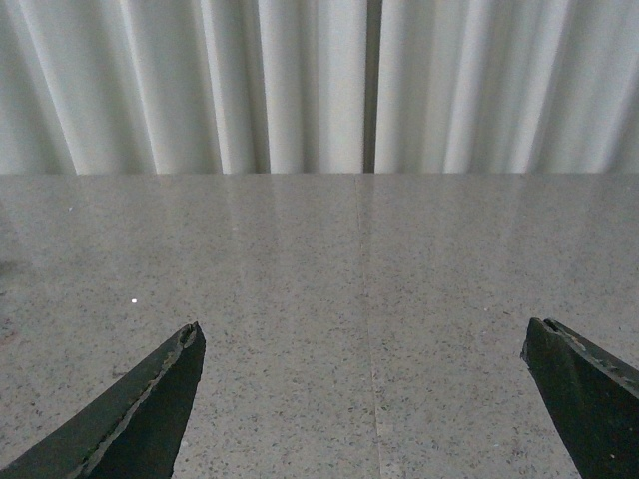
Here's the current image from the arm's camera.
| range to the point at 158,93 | 63.0 centimetres |
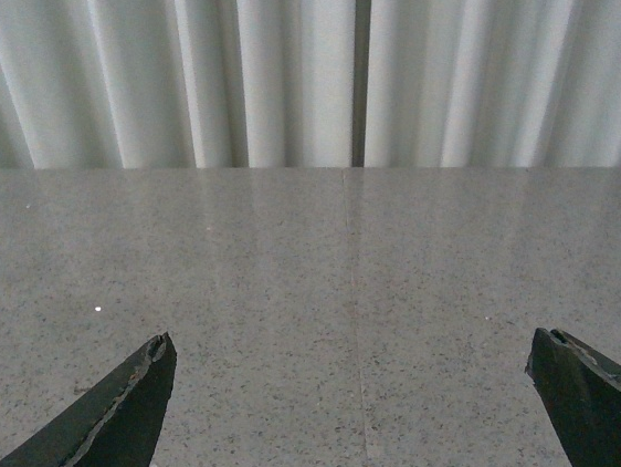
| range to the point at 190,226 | 50.4 centimetres |
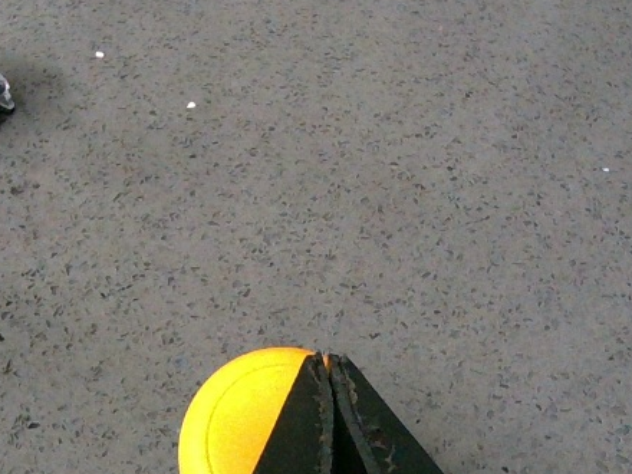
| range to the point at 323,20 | 28.9 centimetres |
